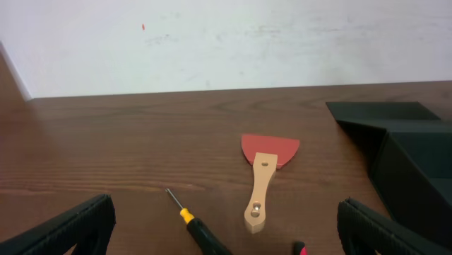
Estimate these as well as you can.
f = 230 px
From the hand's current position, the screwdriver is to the left.
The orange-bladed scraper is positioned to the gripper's right.
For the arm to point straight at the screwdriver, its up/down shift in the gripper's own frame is 0.142m down.
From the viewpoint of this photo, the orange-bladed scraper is 0.363m away.
